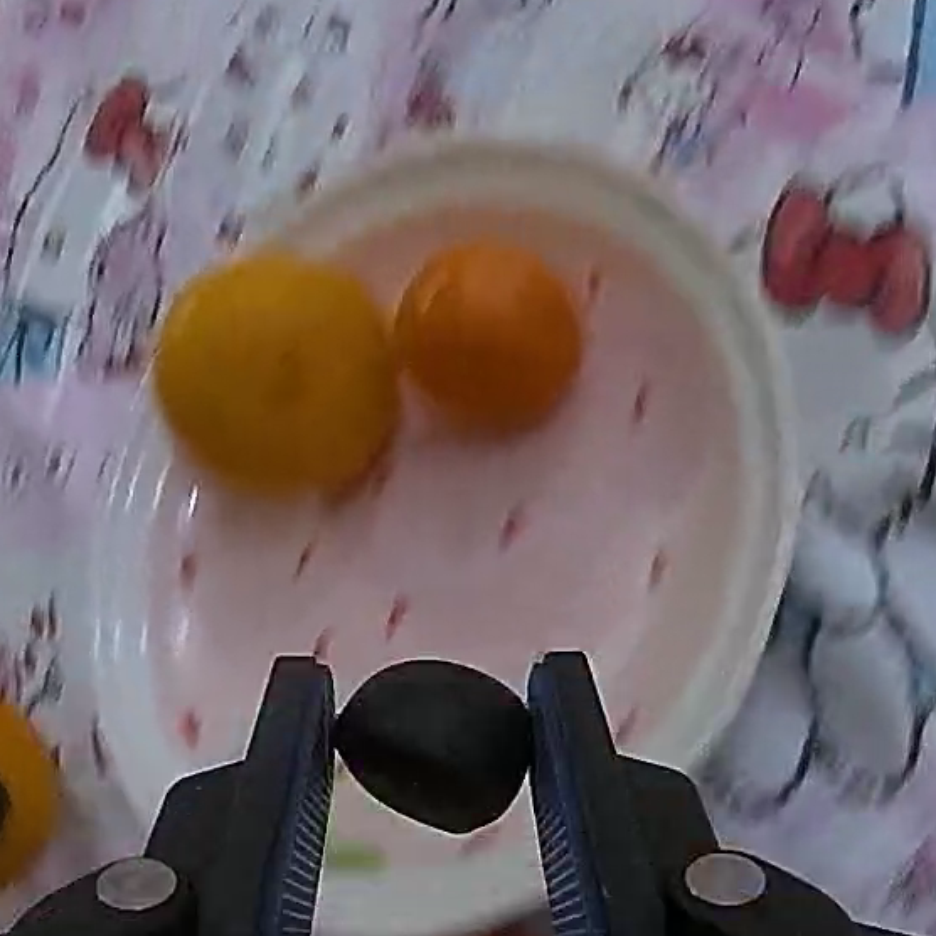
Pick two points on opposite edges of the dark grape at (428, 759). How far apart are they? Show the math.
Actual size ≈ 2.0 cm
Endpoints: (402, 814), (472, 668)
Size in pixels = √((472 - 402)² + (814 - 668)²) = 162 px
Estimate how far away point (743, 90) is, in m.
0.239
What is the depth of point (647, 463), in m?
0.233
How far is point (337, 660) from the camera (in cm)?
26.2
